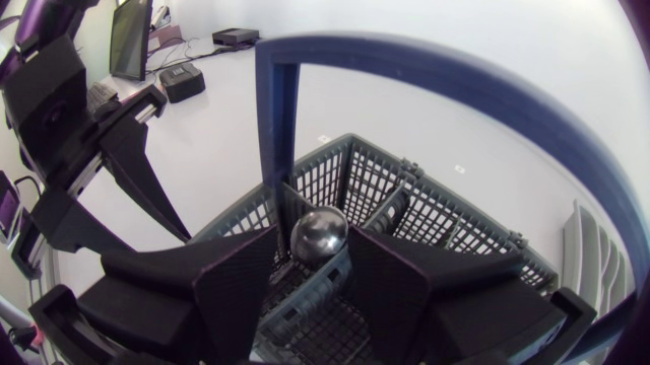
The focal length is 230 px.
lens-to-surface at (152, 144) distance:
361 mm
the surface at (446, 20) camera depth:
413 mm
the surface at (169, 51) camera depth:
944 mm
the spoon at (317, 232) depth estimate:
142 mm
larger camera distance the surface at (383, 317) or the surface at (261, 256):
the surface at (261, 256)
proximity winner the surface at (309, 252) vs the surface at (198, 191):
the surface at (309, 252)
